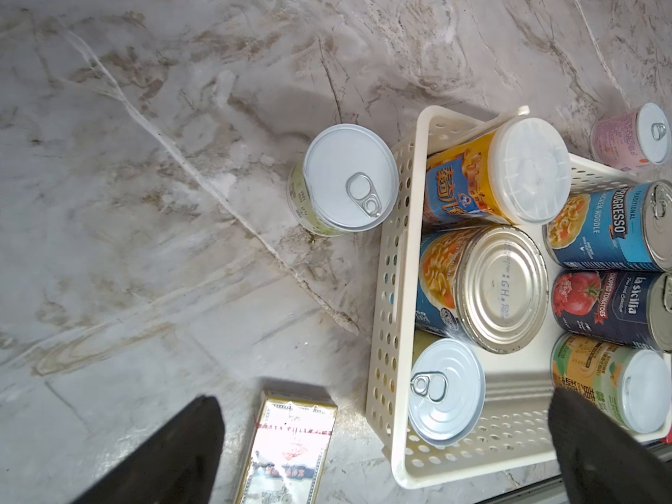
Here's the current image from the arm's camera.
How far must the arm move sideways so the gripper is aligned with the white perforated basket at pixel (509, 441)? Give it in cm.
The lateral move that lines the hand up with the white perforated basket at pixel (509, 441) is 10.6 centimetres to the right.
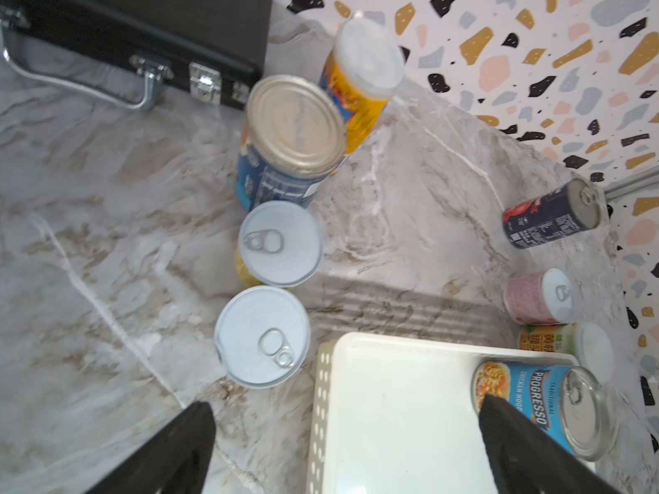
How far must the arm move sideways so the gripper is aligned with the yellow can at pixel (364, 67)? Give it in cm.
The lateral move that lines the hand up with the yellow can at pixel (364, 67) is 1.4 centimetres to the right.
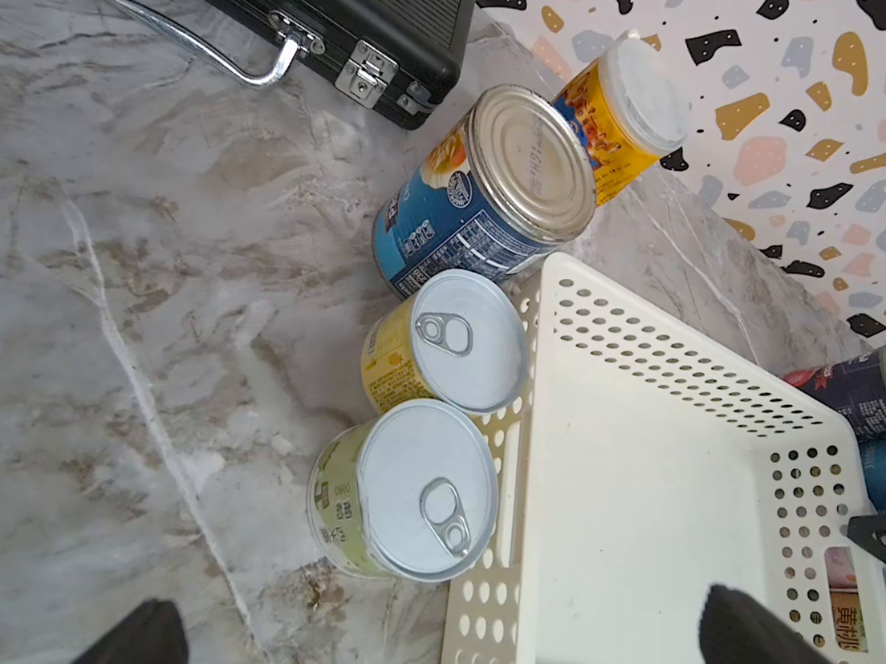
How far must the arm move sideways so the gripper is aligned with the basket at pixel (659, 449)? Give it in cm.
The lateral move that lines the hand up with the basket at pixel (659, 449) is 17.2 centimetres to the right.
